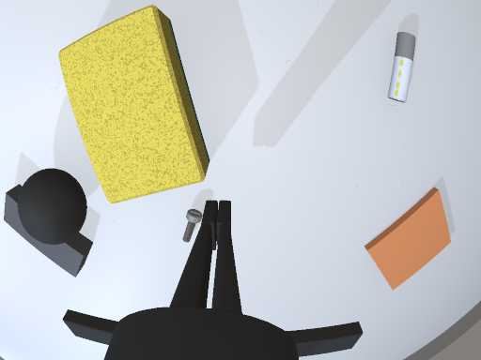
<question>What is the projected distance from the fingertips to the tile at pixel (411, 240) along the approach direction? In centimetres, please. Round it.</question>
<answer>2 cm</answer>
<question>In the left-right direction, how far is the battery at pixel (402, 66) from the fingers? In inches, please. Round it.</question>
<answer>5 in right</answer>
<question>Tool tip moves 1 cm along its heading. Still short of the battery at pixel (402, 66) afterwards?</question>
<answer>yep</answer>
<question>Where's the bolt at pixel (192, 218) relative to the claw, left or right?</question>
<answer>left</answer>
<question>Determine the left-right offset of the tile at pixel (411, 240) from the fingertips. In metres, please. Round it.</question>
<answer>0.18 m right</answer>
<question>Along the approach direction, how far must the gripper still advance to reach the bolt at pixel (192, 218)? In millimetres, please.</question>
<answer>16 mm</answer>
